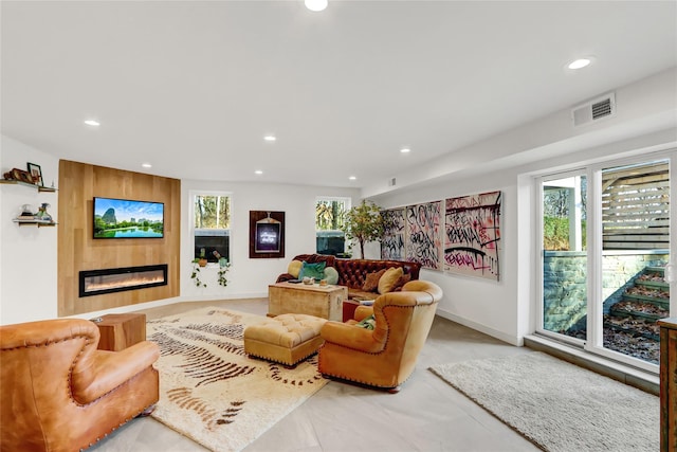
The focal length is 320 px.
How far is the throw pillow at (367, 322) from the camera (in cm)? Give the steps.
Edge pixels: (356, 323), (375, 323)
Real size ≈ 17.5 cm
Apparent size = 375 - 356 = 19 px
Distance = focal length * real size / apparent size = 320 * 17.5 / 19 = 294.7 cm
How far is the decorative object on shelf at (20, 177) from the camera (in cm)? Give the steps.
Edge pixels: (3, 174), (34, 179)
Real size ≈ 36.9 cm
Apparent size = sqrt((34 - 3)^2 + (179 - 174)^2) = 31 px
Distance = focal length * real size / apparent size = 320 * 36.9 / 31 = 380.9 cm
